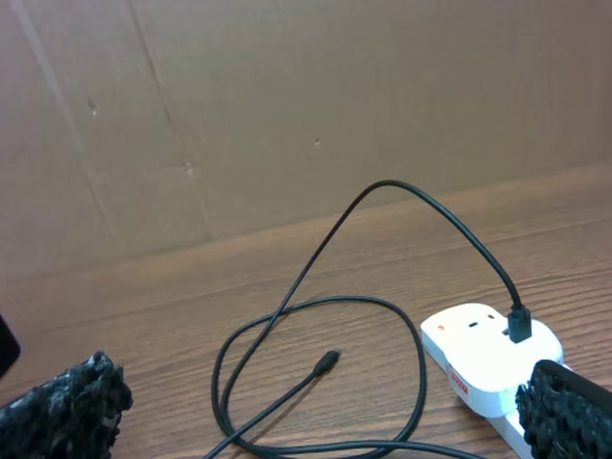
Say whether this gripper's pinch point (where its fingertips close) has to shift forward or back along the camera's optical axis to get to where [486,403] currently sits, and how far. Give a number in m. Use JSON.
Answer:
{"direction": "forward", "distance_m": 0.146}

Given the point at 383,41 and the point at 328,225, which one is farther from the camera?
the point at 328,225

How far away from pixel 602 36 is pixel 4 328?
72.1cm

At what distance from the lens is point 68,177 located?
622mm

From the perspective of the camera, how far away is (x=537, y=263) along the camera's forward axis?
0.41 m

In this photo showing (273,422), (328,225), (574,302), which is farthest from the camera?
(328,225)

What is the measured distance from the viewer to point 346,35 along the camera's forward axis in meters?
0.54

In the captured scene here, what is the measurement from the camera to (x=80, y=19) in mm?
538

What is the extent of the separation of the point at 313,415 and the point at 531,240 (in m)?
0.31

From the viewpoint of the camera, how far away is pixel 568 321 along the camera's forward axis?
33.0 centimetres

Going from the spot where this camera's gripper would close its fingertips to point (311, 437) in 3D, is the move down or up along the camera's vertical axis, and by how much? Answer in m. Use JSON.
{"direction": "down", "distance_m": 0.114}

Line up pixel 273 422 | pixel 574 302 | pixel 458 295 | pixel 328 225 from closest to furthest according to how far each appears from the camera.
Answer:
pixel 273 422 < pixel 574 302 < pixel 458 295 < pixel 328 225

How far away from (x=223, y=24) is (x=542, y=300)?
1.607 feet

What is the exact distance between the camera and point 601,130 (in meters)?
0.58

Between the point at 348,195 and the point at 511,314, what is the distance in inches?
15.58

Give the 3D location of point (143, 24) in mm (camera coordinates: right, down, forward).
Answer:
(-207, -263, 539)

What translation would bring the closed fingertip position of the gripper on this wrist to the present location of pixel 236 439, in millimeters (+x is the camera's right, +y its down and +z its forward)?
(-55, 118, 209)

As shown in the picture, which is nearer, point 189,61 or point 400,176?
point 189,61

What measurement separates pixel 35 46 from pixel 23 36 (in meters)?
0.02

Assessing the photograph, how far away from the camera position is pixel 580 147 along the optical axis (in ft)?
1.94

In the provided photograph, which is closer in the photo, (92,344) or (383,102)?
(92,344)

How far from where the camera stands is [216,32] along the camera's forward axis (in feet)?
1.77

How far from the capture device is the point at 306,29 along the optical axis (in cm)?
53.6

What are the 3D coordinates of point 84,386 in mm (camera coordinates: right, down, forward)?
(-43, 30, 82)

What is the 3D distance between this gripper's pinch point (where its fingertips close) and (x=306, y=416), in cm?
24.2

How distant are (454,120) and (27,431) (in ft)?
1.97

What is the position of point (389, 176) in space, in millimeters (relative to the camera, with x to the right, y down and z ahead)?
(126, -79, 613)
